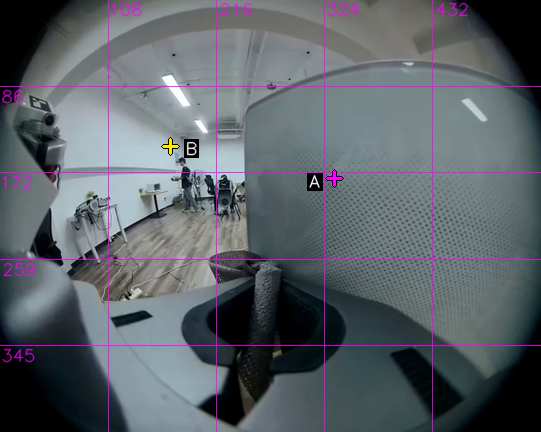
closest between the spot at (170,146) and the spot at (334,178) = spot at (334,178)
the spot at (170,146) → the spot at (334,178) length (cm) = 588
